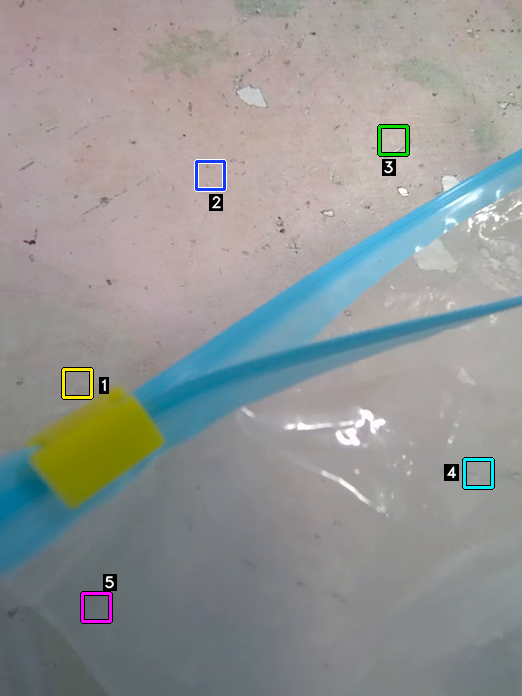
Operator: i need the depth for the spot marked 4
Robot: Approx. 0.169 m
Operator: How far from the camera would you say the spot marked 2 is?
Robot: Approx. 0.173 m
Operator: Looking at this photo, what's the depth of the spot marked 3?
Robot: Approx. 0.187 m
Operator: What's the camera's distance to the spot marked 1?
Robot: Approx. 0.157 m
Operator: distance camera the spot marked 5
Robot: Approx. 0.149 m
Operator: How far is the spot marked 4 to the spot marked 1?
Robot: Approx. 0.138 m
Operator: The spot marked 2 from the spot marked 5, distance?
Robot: Approx. 0.145 m
